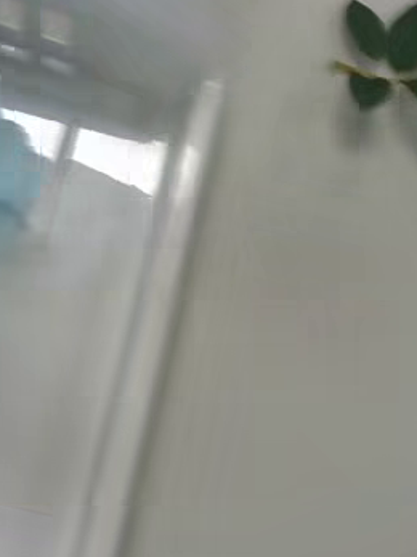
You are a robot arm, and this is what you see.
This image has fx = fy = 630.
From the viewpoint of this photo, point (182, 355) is 340 mm away.
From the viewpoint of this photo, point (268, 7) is 391 mm away.
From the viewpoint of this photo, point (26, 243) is 331 mm away.
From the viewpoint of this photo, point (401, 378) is 359 mm away.
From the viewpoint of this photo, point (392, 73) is 396 mm away.
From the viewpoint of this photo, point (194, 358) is 340 mm away.
